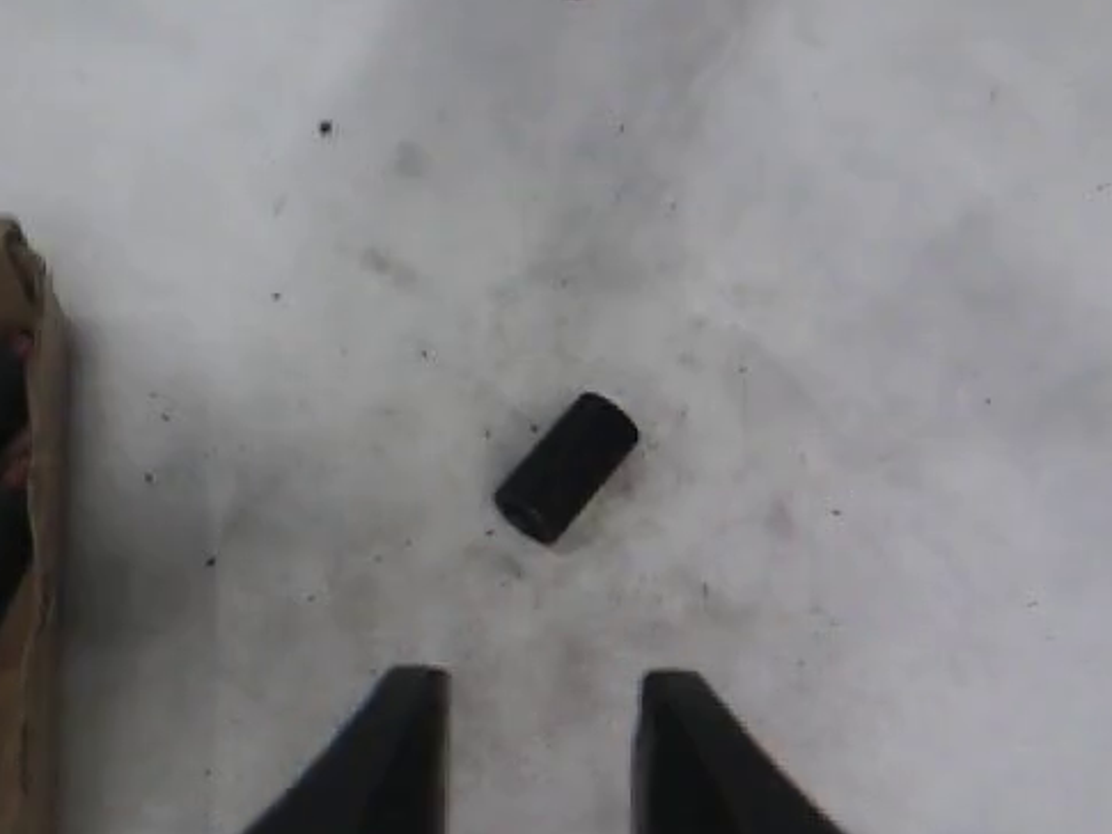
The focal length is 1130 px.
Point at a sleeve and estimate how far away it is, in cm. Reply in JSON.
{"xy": [567, 468], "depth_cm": 22.9}
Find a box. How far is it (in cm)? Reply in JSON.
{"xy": [42, 635], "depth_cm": 20.9}
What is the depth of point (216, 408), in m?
0.240
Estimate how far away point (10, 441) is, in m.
0.222
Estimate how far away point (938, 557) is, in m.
0.254
